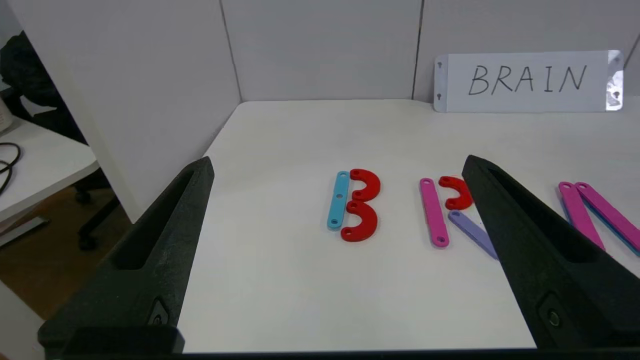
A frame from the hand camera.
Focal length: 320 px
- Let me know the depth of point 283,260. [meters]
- Its depth is about 0.389 meters.
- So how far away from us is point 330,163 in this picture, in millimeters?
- Roughly 535 millimeters from the viewpoint.
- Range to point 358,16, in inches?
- Somewhere near 24.8 inches.
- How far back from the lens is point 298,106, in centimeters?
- It's about 71.9 centimeters away.
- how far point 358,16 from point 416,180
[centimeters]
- I'd say 35.9 centimeters.
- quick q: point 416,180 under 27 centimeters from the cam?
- no
